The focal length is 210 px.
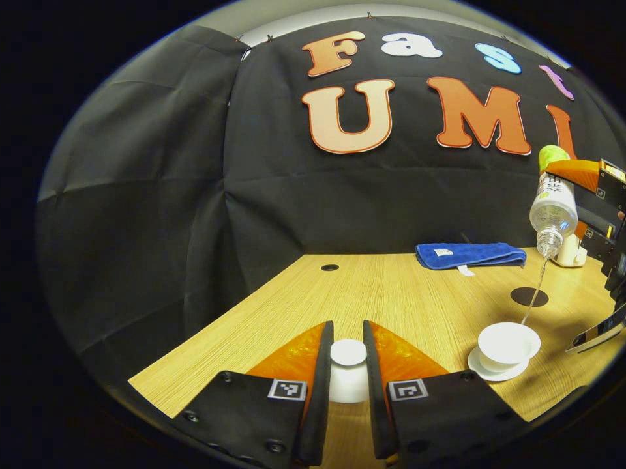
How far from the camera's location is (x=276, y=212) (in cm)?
75.3

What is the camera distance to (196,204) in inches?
23.15

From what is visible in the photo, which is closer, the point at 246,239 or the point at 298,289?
the point at 298,289

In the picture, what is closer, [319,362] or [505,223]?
[319,362]

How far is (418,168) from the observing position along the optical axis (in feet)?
1.898

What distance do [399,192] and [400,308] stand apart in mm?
434

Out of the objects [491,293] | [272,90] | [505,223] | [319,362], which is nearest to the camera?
[319,362]

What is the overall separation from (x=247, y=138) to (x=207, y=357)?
75.5cm

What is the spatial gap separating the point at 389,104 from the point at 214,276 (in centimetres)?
87.9

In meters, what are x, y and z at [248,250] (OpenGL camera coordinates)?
(-0.252, -0.069, -0.784)

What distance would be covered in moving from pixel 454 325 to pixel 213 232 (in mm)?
723

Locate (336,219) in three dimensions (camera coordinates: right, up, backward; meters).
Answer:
(0.082, 0.061, -0.720)

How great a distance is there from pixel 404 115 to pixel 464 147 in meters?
0.231

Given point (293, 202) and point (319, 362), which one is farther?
point (293, 202)

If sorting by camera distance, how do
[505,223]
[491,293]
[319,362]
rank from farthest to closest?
[505,223]
[491,293]
[319,362]

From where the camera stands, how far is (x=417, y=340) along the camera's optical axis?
9.96 inches

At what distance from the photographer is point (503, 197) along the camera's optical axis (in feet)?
1.506

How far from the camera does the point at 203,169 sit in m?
0.599

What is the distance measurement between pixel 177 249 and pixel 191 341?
34.0cm

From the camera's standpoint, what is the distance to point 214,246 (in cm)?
66.0

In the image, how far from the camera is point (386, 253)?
0.710 meters

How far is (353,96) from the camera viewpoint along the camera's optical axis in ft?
1.865

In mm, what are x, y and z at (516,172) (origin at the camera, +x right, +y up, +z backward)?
(647, 244, -402)
